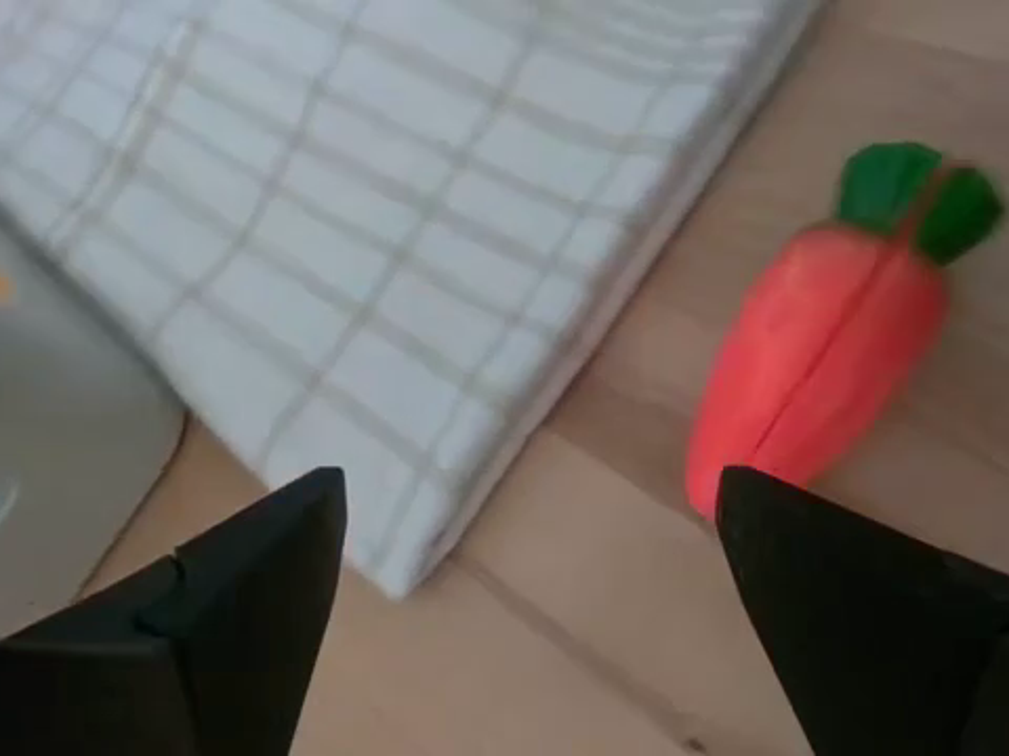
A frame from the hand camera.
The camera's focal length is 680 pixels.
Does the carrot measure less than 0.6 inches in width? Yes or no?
No.
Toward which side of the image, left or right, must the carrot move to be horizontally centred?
Left.
